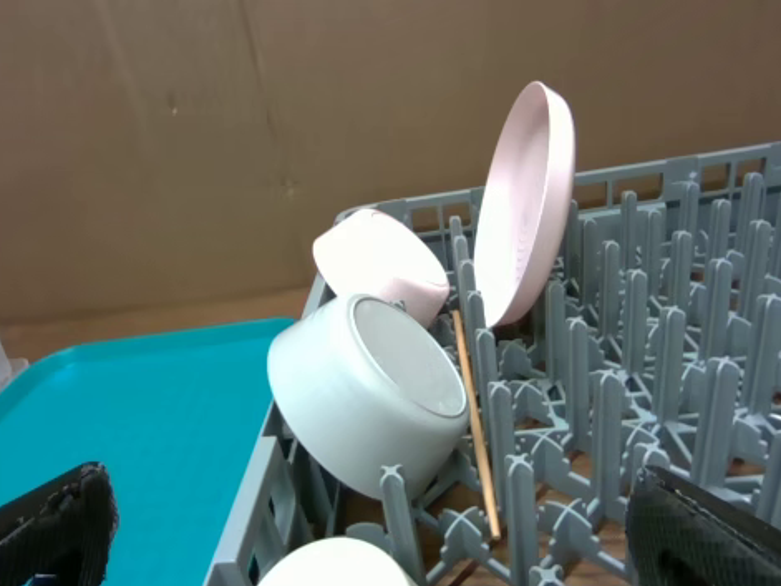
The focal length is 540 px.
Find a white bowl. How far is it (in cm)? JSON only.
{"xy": [367, 387], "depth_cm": 24.4}
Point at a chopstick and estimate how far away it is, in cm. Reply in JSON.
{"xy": [460, 331], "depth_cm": 43.4}
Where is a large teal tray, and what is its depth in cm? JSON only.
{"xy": [150, 405], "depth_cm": 47.5}
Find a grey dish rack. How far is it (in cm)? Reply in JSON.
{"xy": [713, 263], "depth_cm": 35.5}
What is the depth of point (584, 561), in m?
0.267
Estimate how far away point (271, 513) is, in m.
0.226
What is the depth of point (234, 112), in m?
0.568
